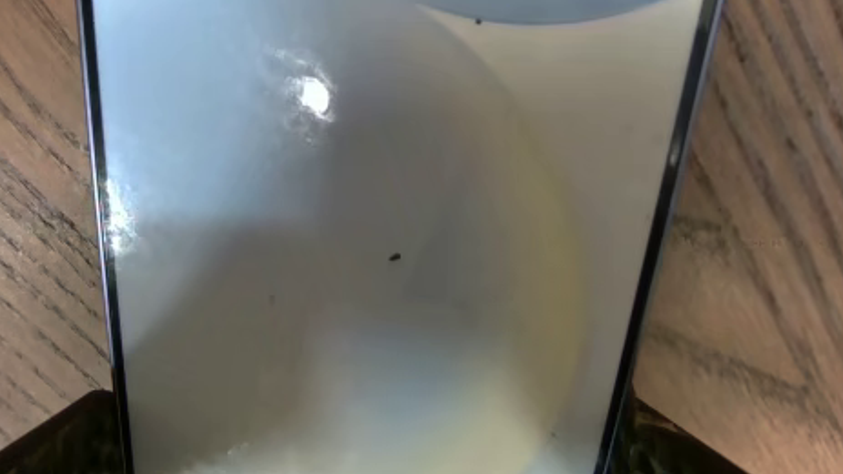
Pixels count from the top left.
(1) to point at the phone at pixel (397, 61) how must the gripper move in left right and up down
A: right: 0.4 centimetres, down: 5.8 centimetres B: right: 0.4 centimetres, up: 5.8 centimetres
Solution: B
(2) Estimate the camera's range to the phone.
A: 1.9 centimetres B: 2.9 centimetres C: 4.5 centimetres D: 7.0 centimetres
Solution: D
